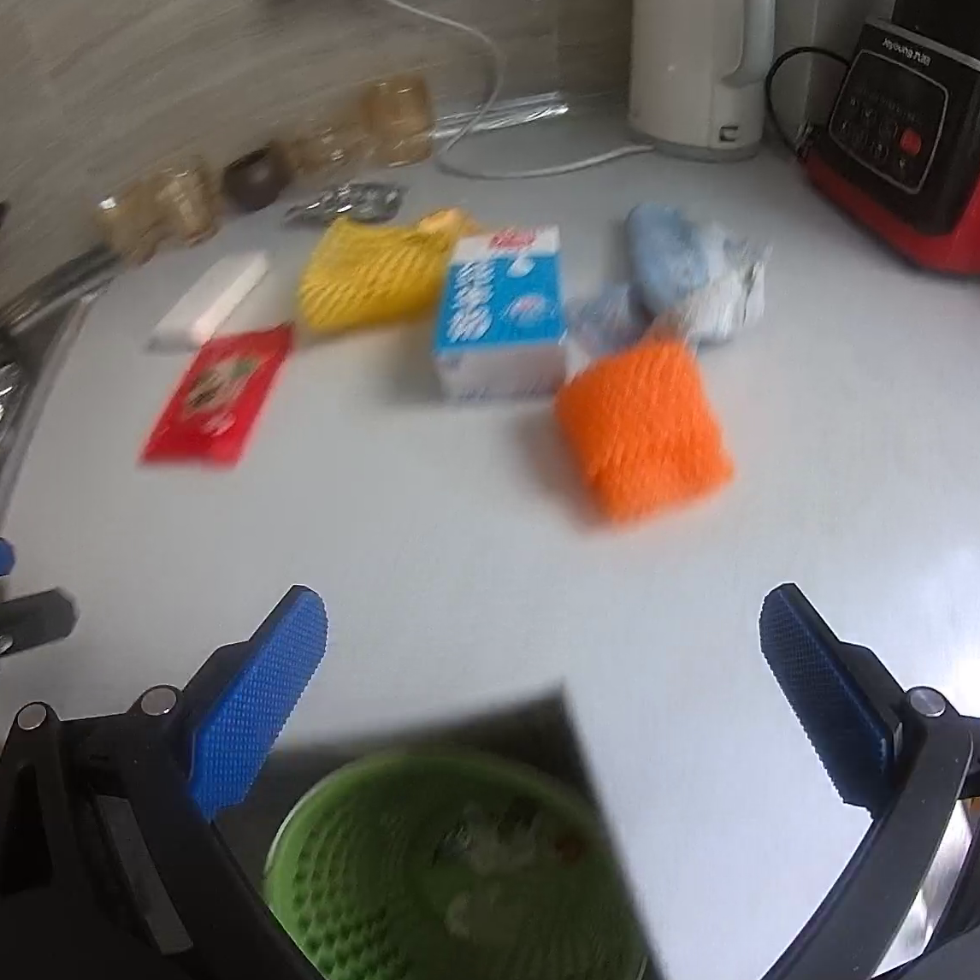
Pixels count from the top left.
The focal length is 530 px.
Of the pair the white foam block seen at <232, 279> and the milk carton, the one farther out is the white foam block.
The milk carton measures 2.5 inches across.
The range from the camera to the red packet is 10.9 inches.
